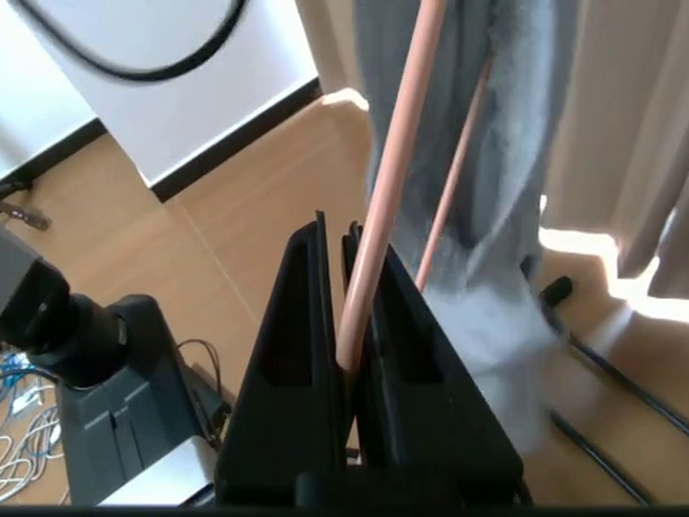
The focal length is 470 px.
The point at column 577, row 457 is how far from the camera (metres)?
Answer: 0.96
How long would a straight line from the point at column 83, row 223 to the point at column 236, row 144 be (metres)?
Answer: 0.78
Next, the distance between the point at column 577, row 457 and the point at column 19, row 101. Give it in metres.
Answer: 2.61
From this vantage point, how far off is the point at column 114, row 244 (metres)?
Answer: 1.83
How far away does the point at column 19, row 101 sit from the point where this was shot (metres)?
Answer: 2.11
